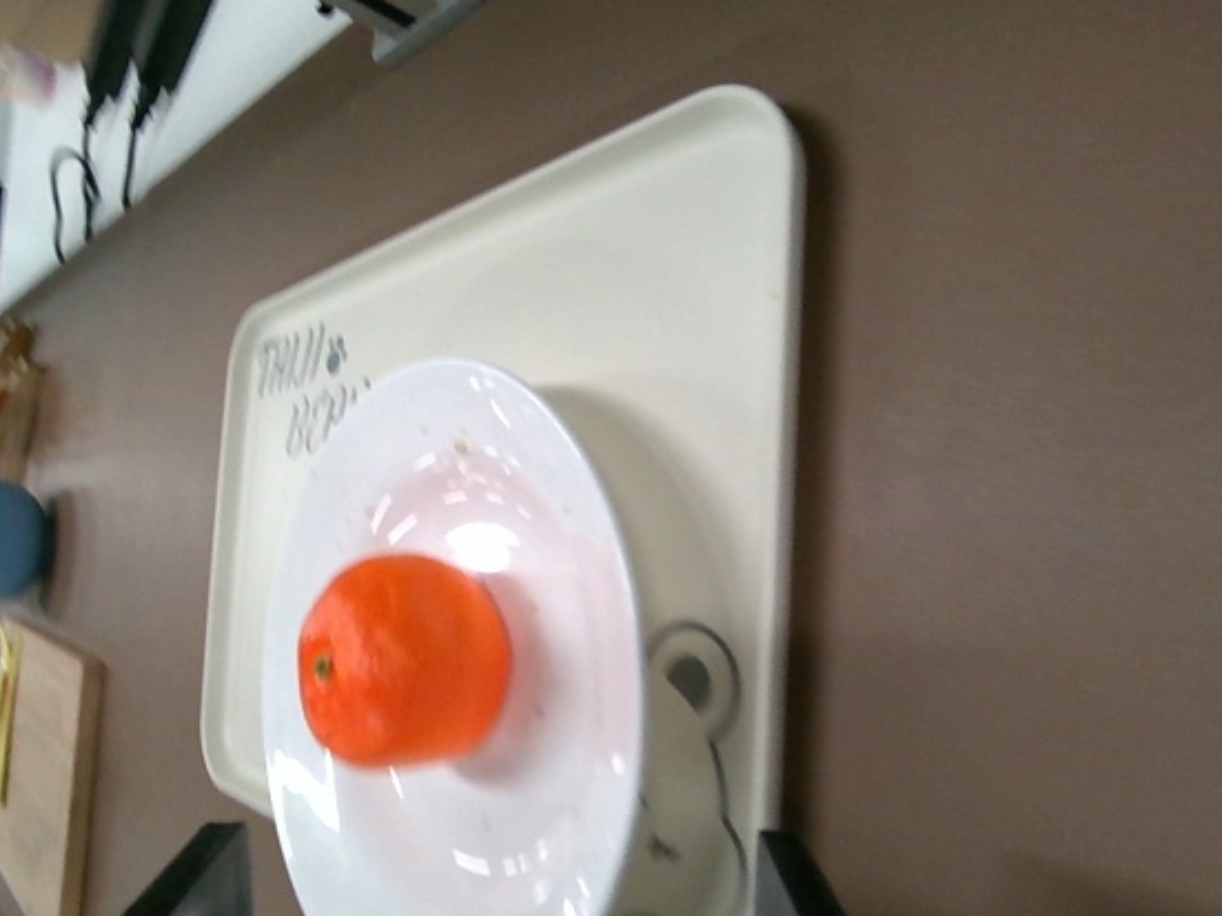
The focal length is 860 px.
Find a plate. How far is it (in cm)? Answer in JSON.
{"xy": [455, 881], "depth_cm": 29.6}
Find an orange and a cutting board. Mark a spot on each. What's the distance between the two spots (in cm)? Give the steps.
Orange: at (406, 648), depth ≈ 26.3 cm
Cutting board: at (36, 830), depth ≈ 74.8 cm
Difference in the image plane ≈ 47.4 cm
Depth difference = 74.8 - 26.3 = 48.5 cm
Distance = √(difference in the image plane² + depth difference²) = √(47.4² + 48.5²) = 67.8 cm
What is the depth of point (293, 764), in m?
0.347
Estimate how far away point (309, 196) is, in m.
0.470
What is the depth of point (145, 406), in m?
0.659
